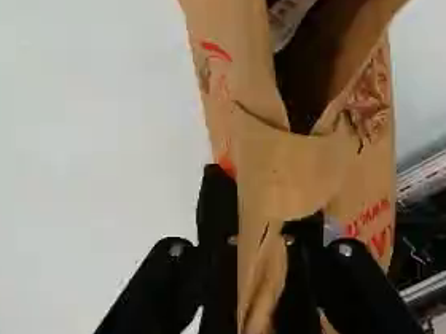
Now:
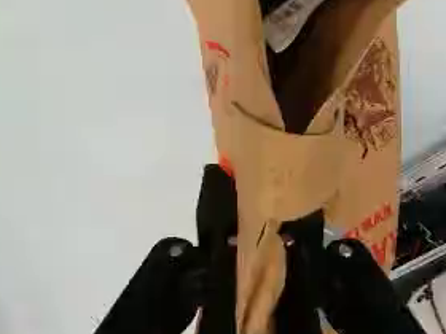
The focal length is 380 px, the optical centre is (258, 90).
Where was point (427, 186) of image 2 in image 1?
[413, 197]
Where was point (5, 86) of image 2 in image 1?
out of view
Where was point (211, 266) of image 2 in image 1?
on the gripper
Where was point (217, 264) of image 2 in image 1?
on the gripper
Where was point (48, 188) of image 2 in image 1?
out of view
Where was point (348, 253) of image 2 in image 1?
on the gripper
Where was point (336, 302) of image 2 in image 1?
on the gripper
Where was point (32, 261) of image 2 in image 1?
out of view
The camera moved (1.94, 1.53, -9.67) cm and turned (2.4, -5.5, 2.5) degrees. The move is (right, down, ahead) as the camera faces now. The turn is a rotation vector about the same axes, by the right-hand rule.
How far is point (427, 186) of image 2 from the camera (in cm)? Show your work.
Same point in image 1: (413, 197)
Lens distortion: small
Without the rotation = (413, 197) rotated by (-2.4, 5.5, -2.5) degrees = (465, 212)
Parallax in x = 465 - 427 = 38 px
Pixels from centre = 465 - 258 = 207 px
Depth = (focal length * move right - pixels from centre * move ahead) / parallax = (380 * 1.94 - 207 * (-9.67)) / 38 = (737.2 - (-2001.69)) / 38 = 2738.89 / 38 = 72.1 cm
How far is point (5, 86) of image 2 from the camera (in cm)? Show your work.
Same point in image 1: out of view, so can't triangulate
Depth ~ 93.2 cm
